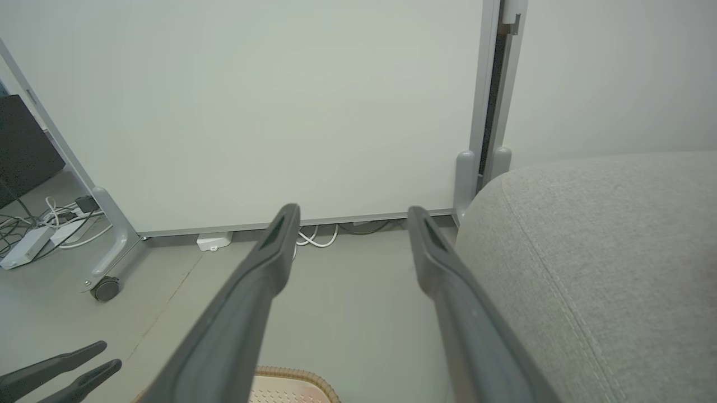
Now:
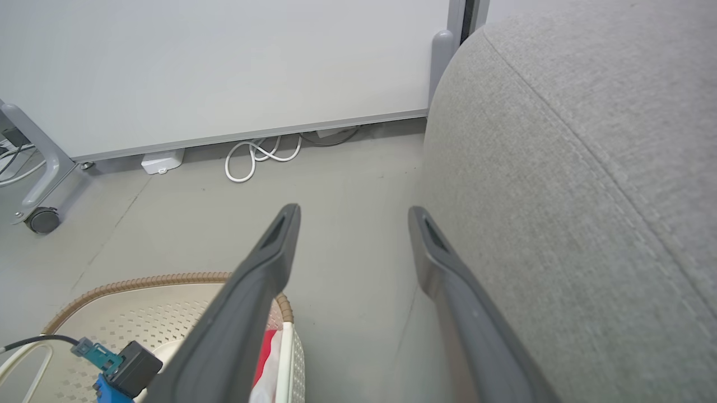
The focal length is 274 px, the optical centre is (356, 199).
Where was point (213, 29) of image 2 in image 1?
[279, 146]
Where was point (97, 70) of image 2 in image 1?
[179, 169]
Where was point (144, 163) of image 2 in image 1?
[199, 241]
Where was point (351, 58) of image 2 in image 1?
[387, 169]
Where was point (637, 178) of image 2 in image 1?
[606, 354]
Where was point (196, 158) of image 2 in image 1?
[244, 238]
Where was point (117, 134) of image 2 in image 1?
[183, 217]
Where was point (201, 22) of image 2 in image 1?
[271, 140]
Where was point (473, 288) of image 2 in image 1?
on the gripper
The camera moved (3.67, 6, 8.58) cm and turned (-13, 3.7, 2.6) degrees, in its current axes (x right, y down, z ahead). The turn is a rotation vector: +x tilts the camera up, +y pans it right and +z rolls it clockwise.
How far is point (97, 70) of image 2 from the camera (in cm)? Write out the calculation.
In image 1: (179, 169)
Lens distortion: too large to triangulate
Depth ~ 52.5 cm
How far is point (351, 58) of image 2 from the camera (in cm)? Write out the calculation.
In image 1: (387, 169)
Lens distortion: small
With the camera's turn undone = (387, 169) rotated by (13, -3.7, -2.6) degrees = (367, 103)
Shift in y = 103 - 58 = 45 px
Pixels from centre = 103 - 199 = -96 px
Depth = (focal length * move down - pixels from centre * move ahead) / shift = (274 * 6 - (-96) * 8.58) / 45 = (1644 - (-823.68)) / 45 = 2467.68 / 45 = 54.8 cm
